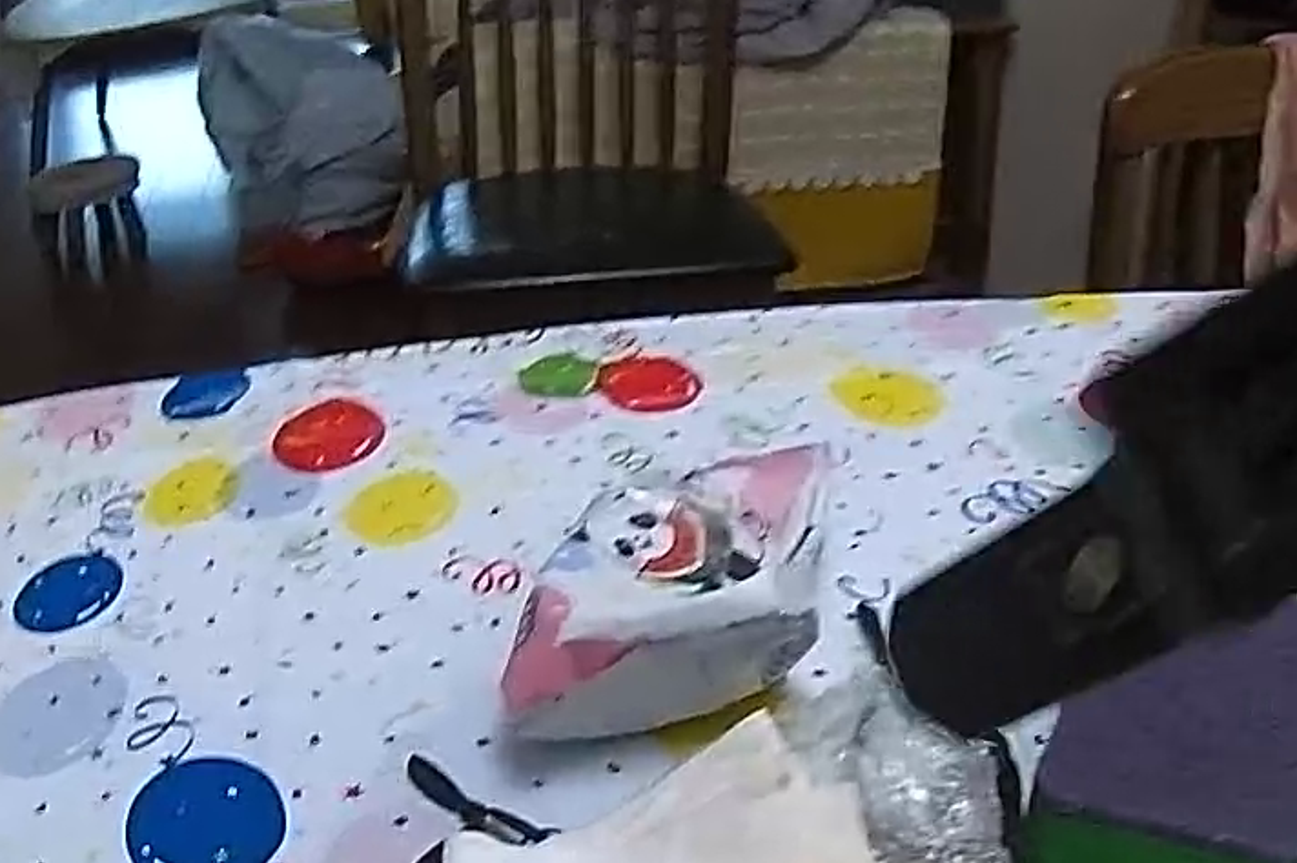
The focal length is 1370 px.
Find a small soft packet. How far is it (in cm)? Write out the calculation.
Pixel: (678, 601)
Opposite edges: (517, 633), (821, 562)
Span in the image = sqrt((821 - 517)^2 + (633 - 562)^2) = 312 px
True span: about 7.7 cm
Distance from the camera = focal length * true span / span in the image = 1370 * 7.7 / 312 = 33.8 cm
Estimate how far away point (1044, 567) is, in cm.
11.2
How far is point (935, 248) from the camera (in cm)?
203.0
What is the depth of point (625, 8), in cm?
159.0
